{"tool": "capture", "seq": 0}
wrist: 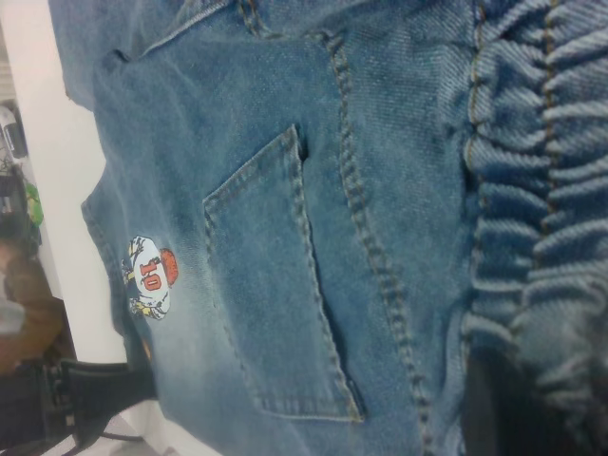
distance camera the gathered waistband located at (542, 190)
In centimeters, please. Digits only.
11.9
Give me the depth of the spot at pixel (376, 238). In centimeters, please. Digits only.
17.1
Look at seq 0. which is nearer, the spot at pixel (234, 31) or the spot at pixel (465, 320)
spot at pixel (465, 320)
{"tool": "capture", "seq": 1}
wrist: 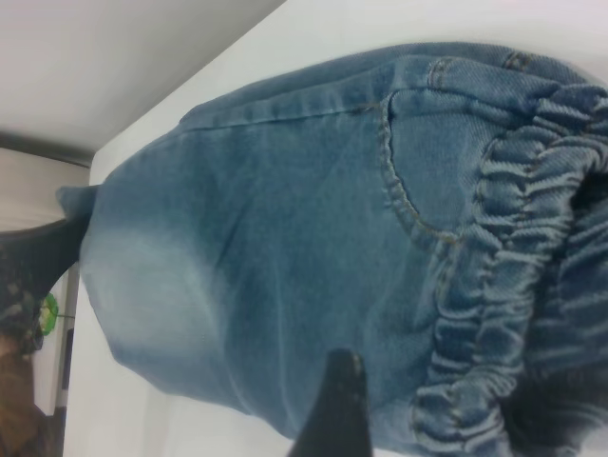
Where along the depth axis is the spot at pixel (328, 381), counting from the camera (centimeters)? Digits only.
10.4
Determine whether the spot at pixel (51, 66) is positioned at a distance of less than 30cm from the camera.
No
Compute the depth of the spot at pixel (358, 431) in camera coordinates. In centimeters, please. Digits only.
8.9
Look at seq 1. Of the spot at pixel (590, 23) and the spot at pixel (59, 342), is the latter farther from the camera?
Yes
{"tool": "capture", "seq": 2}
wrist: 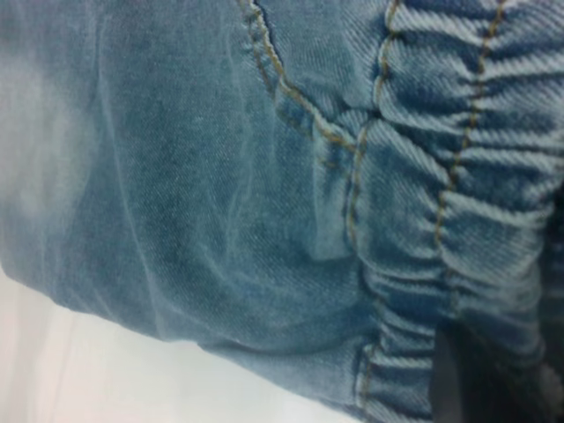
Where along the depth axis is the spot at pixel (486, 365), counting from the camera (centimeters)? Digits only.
10.4
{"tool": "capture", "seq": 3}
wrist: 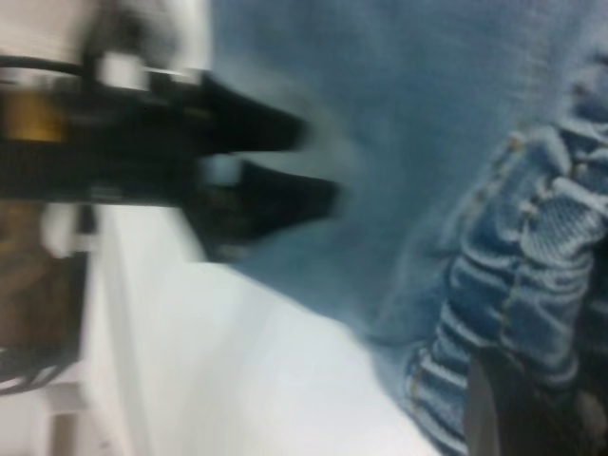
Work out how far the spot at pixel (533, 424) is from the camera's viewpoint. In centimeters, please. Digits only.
9.1
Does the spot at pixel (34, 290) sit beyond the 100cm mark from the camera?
Yes
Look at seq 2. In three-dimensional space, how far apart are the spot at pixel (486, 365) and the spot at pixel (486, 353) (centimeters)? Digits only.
0.4
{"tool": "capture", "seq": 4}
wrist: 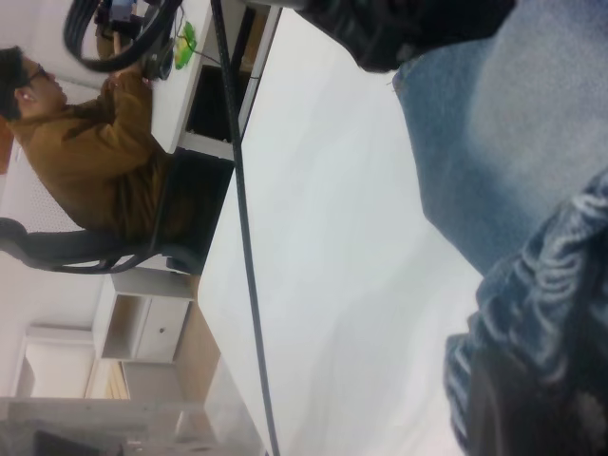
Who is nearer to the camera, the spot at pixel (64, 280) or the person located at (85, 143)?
person located at (85, 143)
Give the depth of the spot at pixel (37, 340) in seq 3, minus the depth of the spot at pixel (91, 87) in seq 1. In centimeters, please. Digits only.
117.1
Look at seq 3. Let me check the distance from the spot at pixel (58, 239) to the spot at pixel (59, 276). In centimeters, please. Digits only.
22.3
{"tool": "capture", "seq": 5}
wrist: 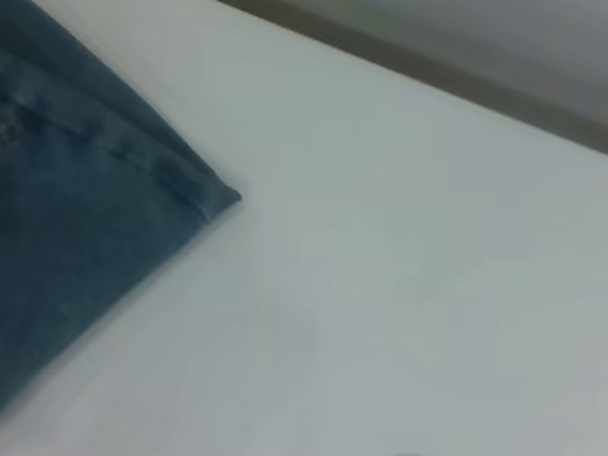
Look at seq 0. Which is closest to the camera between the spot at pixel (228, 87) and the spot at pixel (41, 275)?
spot at pixel (228, 87)
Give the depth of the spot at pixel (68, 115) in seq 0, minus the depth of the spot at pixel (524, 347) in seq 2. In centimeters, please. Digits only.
45.2
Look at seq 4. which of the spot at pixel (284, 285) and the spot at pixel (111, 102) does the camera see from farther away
spot at pixel (111, 102)
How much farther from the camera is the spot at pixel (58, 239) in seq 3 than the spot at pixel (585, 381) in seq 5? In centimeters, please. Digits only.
109.8
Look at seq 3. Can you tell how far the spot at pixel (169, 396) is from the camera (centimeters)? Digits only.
55.0
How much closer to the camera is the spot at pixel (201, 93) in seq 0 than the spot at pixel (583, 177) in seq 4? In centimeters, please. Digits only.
7.8
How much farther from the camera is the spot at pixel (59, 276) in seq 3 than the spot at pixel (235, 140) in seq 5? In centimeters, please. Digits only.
121.6
